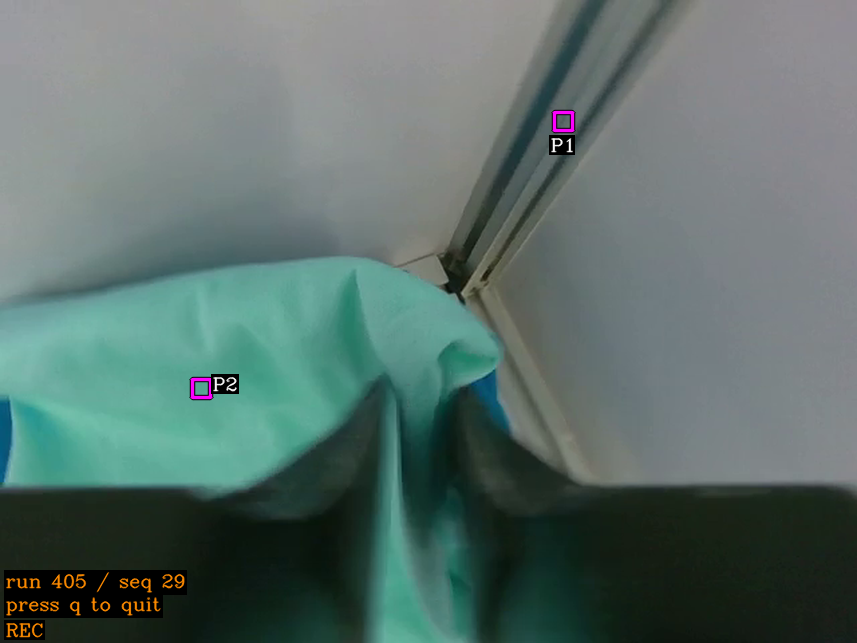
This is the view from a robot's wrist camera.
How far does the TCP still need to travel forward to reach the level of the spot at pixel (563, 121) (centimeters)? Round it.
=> roughly 12 centimeters
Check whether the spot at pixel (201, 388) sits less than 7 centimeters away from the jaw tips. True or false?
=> false
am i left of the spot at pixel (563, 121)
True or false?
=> true
